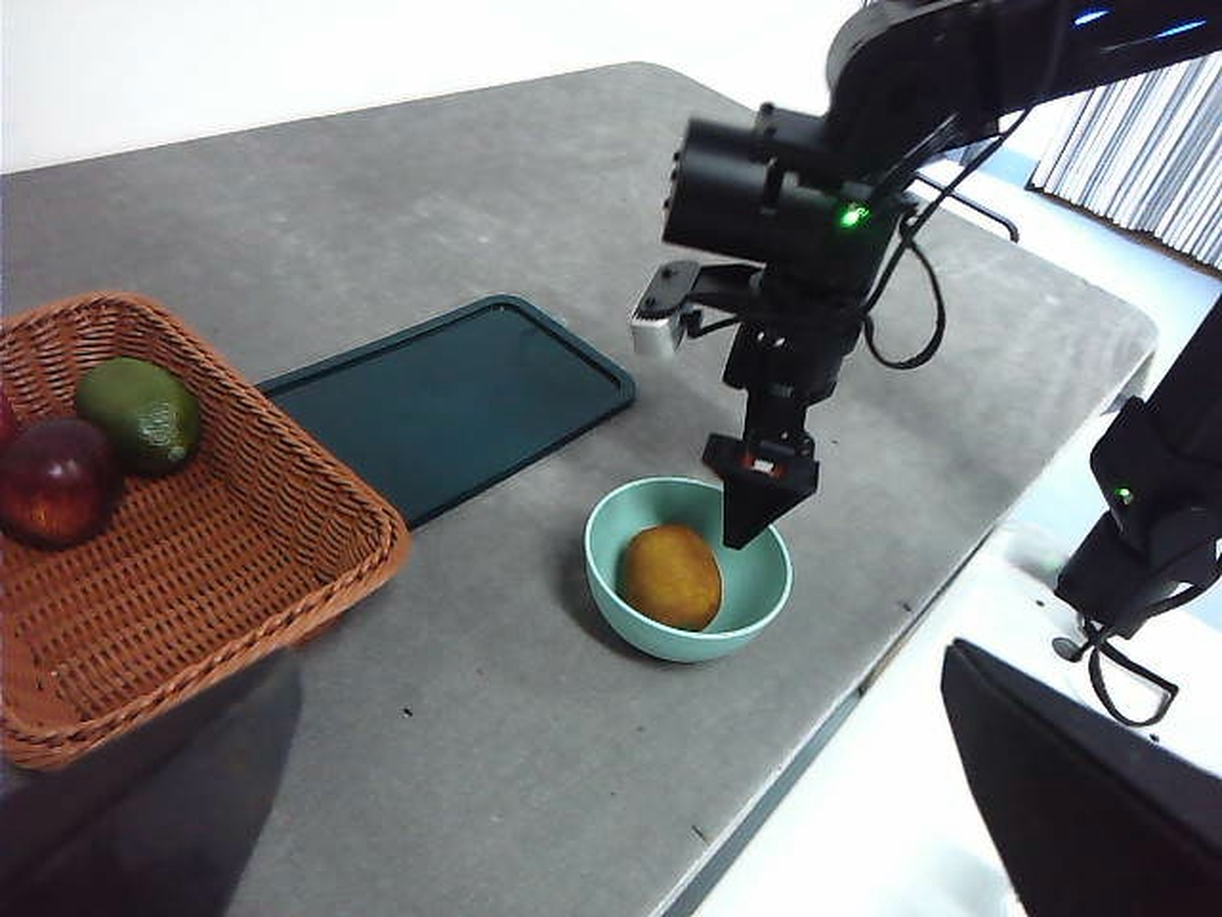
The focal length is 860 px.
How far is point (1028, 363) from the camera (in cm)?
82.8
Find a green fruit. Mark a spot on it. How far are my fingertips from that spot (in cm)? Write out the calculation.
Where the fingertips would meet: at (632, 668), depth ≈ 12.3 cm
Green fruit: at (136, 413), depth ≈ 48.1 cm
Ahead = object depth − fingertip depth = 48.1 − 12.3 = 35.8 cm
Right of the fingertips ≈ -27.1 cm
Down from the fingertips ≈ -5.5 cm
Straight-line distance = √(ahead² + right² + down²) = √(35.8² + (-27.1)² + (-5.5)²) = 45.2 cm
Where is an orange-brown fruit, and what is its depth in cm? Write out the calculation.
Location: (671, 575)
Edge pixels: (621, 577), (720, 577)
Apparent size = 720 − 621 = 99 px
Physical size ≈ 5.7 cm
Distance from the camera = focal length × physical size / apparent size = 860 × 5.7 / 99 = 49.5 cm
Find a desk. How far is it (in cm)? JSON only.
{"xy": [478, 174], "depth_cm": 90.0}
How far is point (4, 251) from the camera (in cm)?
65.6
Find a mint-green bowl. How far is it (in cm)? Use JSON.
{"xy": [669, 650], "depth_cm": 47.0}
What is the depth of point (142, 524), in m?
0.486
